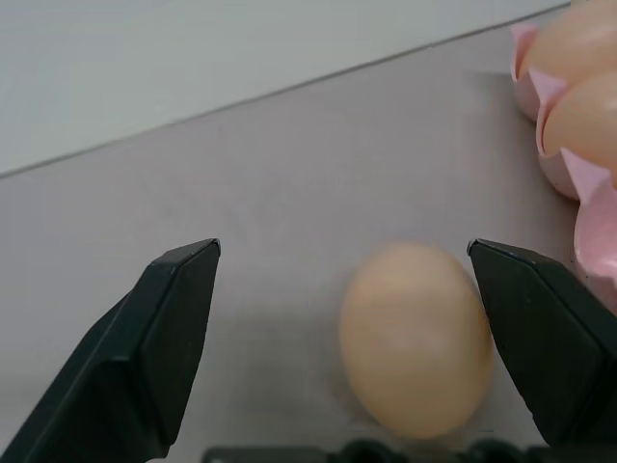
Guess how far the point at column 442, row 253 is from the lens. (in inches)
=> Around 4.0 inches.
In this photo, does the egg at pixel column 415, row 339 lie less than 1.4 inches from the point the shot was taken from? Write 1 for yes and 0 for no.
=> 0
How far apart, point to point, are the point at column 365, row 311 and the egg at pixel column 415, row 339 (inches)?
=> Around 0.6 inches.
